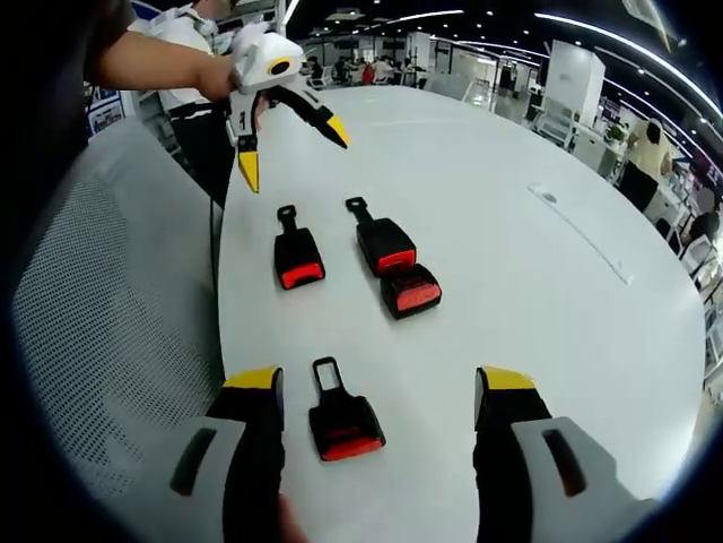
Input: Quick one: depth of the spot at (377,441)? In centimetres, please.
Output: 14.5 cm
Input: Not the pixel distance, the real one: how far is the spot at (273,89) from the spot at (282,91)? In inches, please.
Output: 0.6 in
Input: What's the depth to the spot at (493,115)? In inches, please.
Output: 33.1 in
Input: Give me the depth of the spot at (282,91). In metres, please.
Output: 0.216 m
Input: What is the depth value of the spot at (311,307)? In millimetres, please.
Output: 244 mm
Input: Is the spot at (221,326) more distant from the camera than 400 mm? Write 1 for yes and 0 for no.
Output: 0
